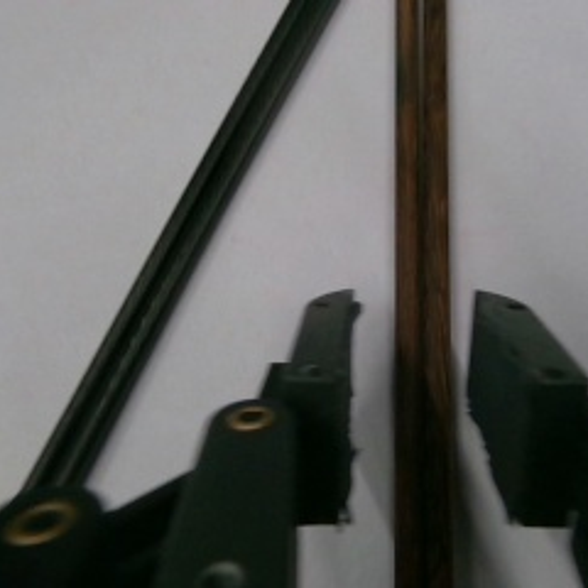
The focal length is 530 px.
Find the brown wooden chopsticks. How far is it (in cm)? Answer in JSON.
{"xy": [422, 184], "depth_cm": 13.5}
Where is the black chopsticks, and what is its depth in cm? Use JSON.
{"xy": [197, 233], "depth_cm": 13.0}
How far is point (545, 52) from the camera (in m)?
0.15
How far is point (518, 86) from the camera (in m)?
0.14
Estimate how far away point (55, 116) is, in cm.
15.2
